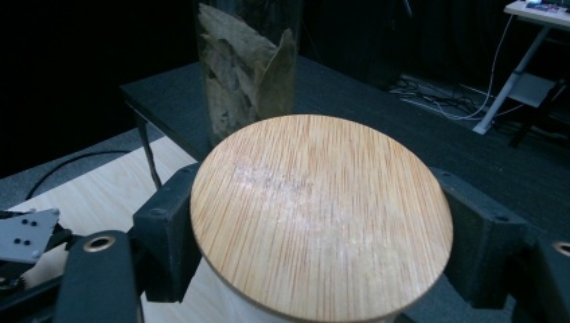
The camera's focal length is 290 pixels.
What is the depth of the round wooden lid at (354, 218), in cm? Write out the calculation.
True size ~ 6.4 cm
Edge pixels: (191, 218), (451, 218)
Size in the image = 451 - 191 = 260 px
Depth = focal length * true size / size in the image = 290 * 6.4 / 260 = 7.1 cm
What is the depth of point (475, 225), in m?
0.07
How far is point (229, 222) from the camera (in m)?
0.07
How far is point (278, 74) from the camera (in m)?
0.19
